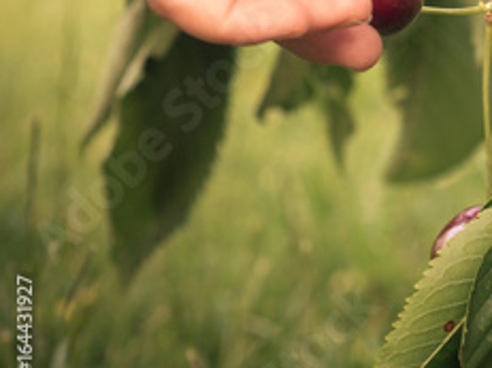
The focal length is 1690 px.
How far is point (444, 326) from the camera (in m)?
0.308
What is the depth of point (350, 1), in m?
0.305
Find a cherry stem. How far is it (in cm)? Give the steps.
Location: (486, 107)
Endpoints: (488, 15), (488, 198)
Span in the image = 198 - 15 = 183 px
Actual span ~ 3.5 cm
Depth = focal length * actual span / span in the image = 1690 * 3.5 / 183 = 32.3 cm
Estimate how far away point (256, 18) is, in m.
0.298
